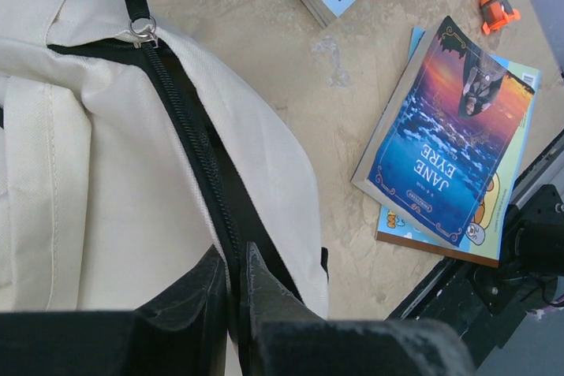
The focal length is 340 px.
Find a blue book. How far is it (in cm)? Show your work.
Position in the image: (460, 102)
Opposite edges: (403, 219), (485, 53)
Size in pixels = sqrt((485 - 403)**2 + (219 - 53)**2) = 185 px
True size ~ 21.3 cm
Depth = focal length * true size / size in pixels = 340 * 21.3 / 185 = 39.1 cm
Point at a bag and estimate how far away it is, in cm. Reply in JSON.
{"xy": [111, 159], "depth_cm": 22.7}
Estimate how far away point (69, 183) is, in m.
0.210
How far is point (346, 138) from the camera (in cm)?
36.2
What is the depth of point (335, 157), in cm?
35.6
